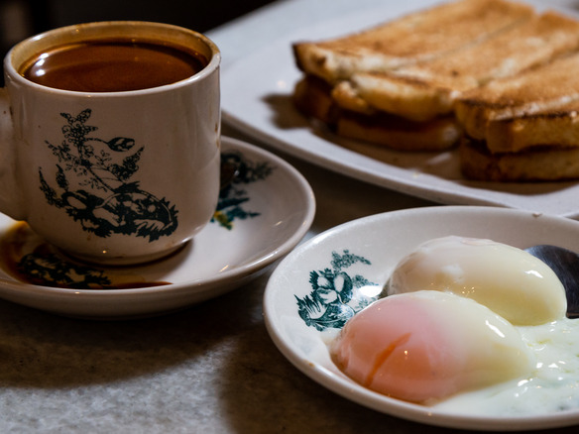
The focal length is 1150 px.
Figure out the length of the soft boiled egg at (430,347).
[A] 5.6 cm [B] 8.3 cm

A

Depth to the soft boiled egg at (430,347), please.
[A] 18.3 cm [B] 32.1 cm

B

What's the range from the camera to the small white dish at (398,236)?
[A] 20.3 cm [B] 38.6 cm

B

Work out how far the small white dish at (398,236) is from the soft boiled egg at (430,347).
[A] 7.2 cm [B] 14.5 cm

A

